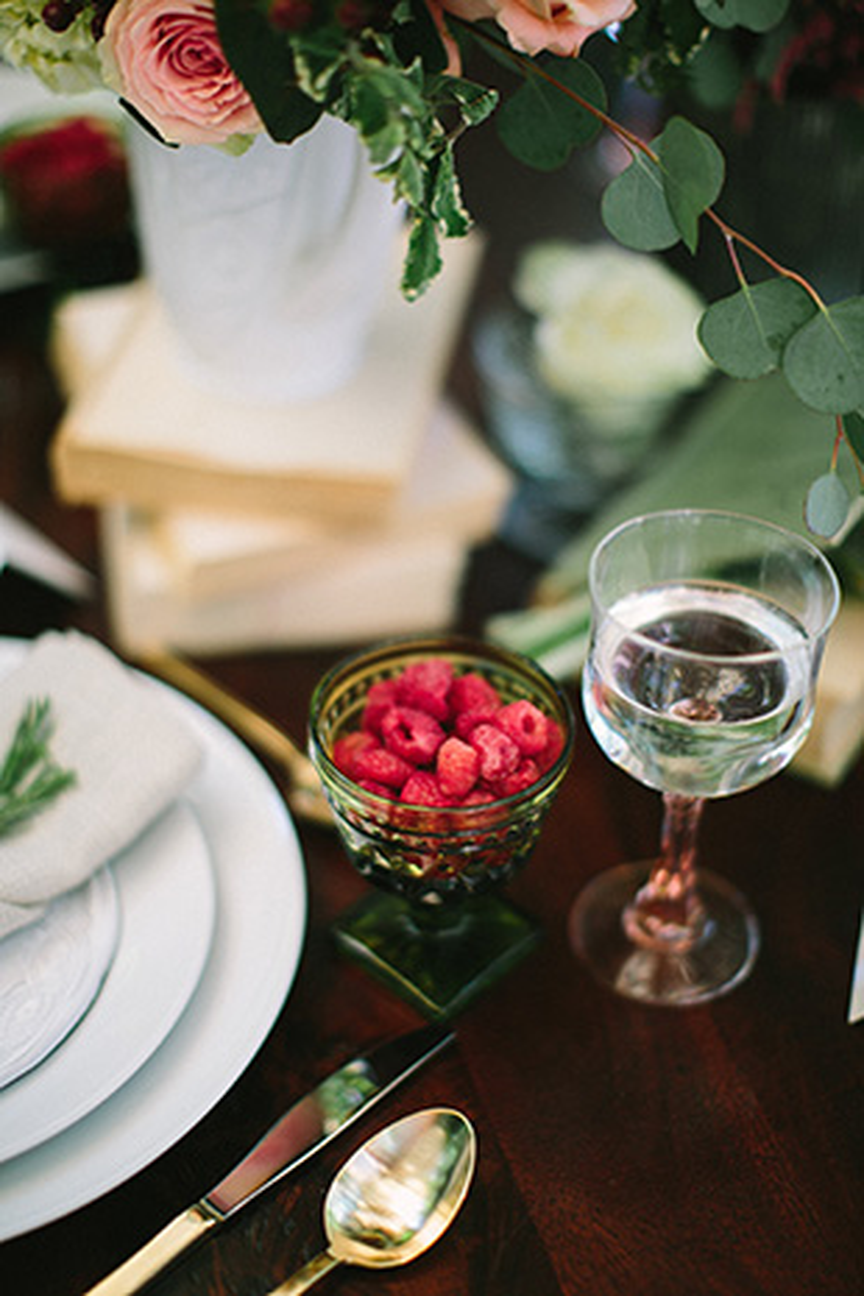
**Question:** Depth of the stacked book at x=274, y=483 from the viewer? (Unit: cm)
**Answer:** 80.5cm

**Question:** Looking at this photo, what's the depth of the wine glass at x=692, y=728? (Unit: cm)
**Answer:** 61.3cm

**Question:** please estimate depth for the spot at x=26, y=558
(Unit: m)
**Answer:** 0.811m

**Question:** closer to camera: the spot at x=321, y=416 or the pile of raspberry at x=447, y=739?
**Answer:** The pile of raspberry at x=447, y=739

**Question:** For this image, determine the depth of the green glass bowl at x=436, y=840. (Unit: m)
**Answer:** 0.621m

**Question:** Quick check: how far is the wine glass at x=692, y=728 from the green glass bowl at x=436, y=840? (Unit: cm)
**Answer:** 8.2cm

